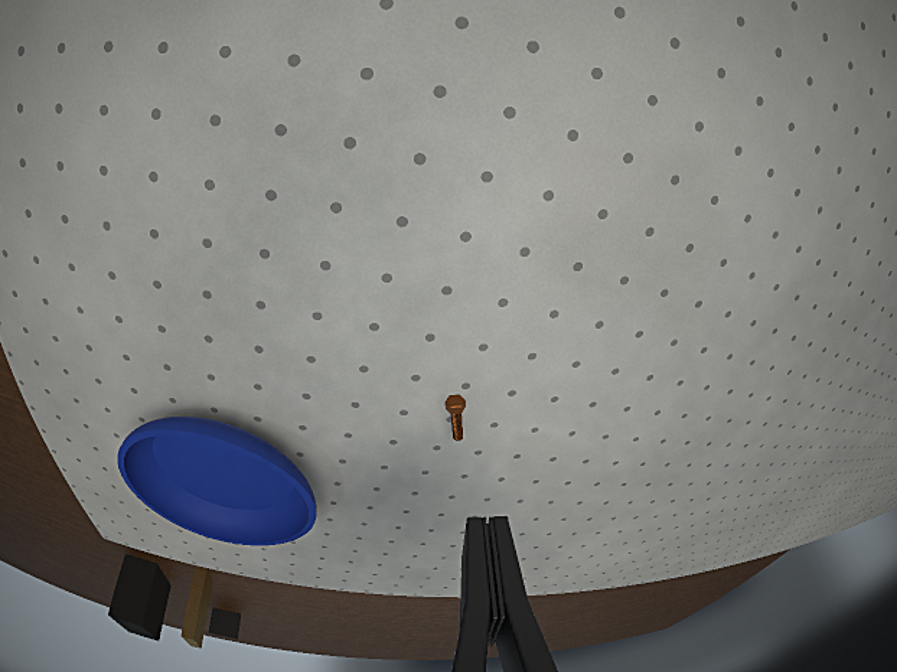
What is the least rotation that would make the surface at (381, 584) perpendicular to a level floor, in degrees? 90
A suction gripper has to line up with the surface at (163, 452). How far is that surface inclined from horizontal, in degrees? 0
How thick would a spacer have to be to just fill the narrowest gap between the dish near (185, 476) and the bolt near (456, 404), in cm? 6.0
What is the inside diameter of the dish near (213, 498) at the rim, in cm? 8.3
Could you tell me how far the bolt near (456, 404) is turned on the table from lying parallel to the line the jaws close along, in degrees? 84
